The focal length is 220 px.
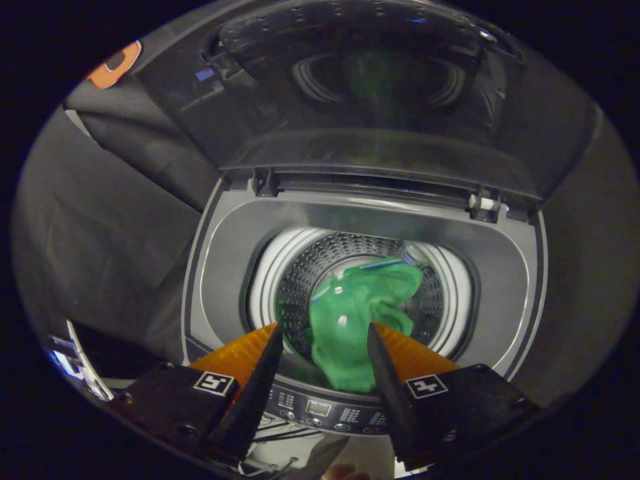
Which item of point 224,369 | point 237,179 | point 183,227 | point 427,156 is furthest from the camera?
point 183,227

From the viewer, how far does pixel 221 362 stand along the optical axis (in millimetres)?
86

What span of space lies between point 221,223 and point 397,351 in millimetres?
220

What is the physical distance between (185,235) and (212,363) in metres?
0.974

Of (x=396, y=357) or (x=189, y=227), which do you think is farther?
(x=189, y=227)

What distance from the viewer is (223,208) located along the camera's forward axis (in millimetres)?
239

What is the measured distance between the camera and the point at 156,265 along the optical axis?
735mm

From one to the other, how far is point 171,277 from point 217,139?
92.3cm

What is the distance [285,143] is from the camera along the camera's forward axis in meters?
0.192

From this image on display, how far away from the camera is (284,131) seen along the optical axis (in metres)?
0.178

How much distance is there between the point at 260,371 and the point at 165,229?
93.9 cm

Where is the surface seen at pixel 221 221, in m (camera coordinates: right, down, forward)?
(-0.112, -0.025, 0.226)

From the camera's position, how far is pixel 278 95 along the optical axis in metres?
0.135

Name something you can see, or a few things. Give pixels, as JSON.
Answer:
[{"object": "washing machine", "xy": [365, 229]}]

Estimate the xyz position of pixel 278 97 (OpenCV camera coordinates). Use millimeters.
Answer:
(-37, -136, 137)

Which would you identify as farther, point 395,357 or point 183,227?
point 183,227

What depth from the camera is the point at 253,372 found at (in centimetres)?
8.2

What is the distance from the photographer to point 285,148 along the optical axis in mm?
198
